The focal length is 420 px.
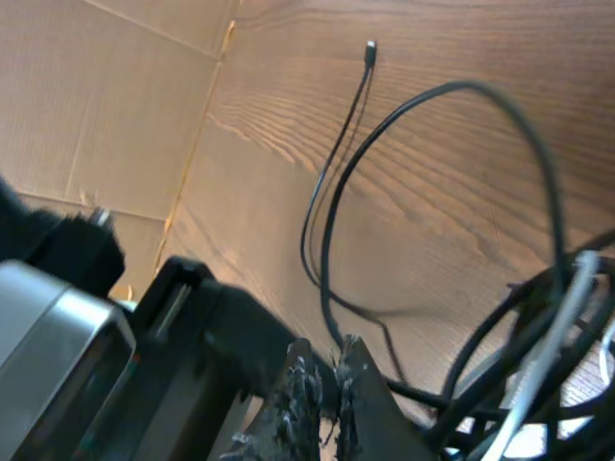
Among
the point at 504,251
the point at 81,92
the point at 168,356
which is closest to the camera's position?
the point at 168,356

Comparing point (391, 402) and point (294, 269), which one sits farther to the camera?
point (294, 269)

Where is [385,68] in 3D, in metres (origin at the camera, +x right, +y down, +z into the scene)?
(0.082, -0.171, 0.435)

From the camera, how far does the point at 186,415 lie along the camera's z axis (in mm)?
130

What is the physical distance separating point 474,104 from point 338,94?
0.203 m

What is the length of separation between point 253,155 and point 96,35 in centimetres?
41.4

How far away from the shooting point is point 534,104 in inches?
11.38

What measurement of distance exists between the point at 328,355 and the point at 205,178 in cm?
51.4

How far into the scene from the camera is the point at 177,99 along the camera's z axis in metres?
0.887

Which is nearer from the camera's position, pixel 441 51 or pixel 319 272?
pixel 441 51

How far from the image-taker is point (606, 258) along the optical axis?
0.234 metres

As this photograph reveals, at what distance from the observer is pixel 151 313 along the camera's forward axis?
0.140 metres

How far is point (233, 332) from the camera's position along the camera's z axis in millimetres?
135

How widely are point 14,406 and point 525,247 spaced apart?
28.6cm

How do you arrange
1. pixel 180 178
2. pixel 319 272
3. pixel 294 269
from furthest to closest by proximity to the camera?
pixel 180 178
pixel 294 269
pixel 319 272

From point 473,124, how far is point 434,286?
5.27 inches

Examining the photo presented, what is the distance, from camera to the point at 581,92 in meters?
0.264

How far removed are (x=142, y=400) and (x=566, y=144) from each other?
28.2 centimetres

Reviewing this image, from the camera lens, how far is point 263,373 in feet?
0.418

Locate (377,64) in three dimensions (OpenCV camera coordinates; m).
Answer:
(0.076, -0.180, 0.447)

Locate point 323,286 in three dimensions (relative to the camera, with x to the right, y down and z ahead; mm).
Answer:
(18, 60, 452)

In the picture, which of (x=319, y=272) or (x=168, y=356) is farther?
(x=319, y=272)

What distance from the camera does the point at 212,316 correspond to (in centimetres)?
13.9
